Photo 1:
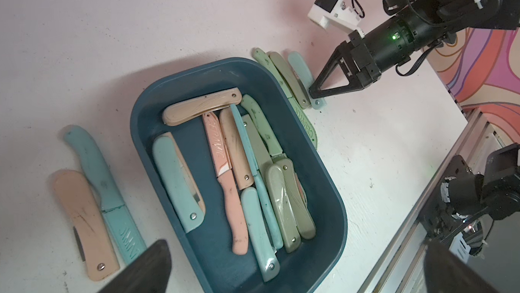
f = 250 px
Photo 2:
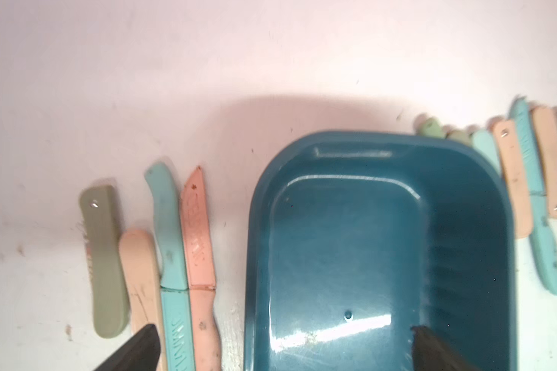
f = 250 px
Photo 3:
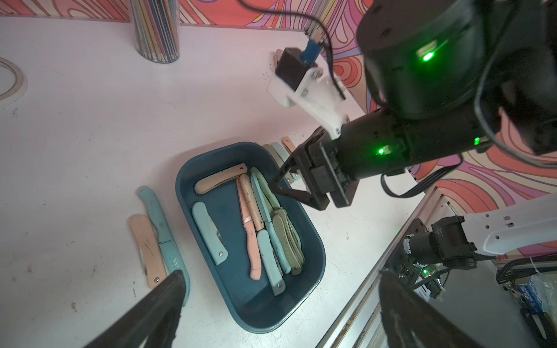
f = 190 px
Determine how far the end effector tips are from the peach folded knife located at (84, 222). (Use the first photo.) approximately 23.2 cm
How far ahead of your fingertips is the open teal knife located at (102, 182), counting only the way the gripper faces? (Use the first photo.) approximately 12.4 cm
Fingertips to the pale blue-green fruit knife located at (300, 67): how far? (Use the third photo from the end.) approximately 33.6 cm
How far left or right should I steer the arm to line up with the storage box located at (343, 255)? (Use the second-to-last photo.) right 4.9 cm
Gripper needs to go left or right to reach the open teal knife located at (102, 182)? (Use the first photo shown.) left
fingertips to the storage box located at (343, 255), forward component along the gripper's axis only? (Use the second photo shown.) approximately 9.8 cm
